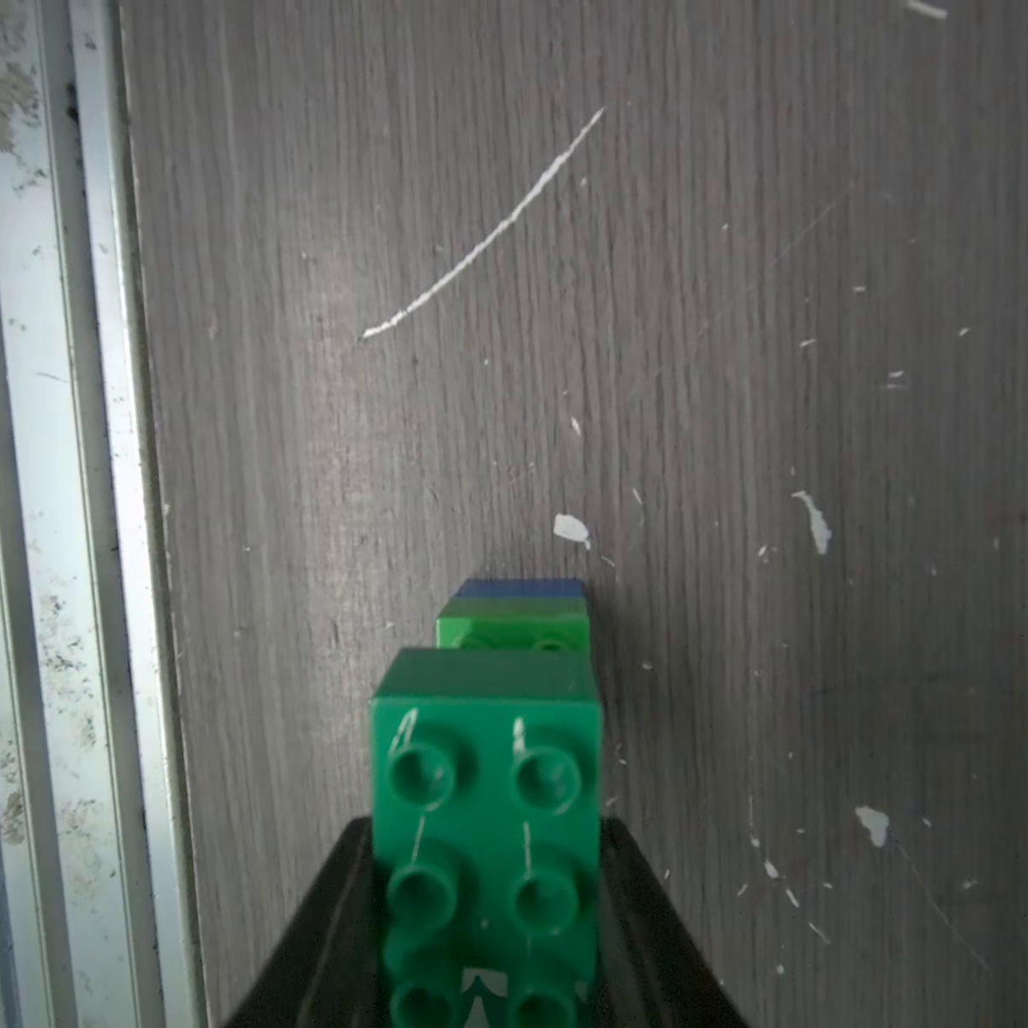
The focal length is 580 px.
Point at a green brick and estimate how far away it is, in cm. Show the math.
Location: (484, 719)
Opposite edges: (373, 838), (598, 838)
Apparent size = 598 − 373 = 225 px
Actual size ≈ 3.0 cm
Depth = focal length × actual size ÷ apparent size = 580 × 3.0 ÷ 225 = 7.7 cm
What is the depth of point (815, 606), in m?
0.145
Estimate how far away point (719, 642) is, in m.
0.149
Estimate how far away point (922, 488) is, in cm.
14.0
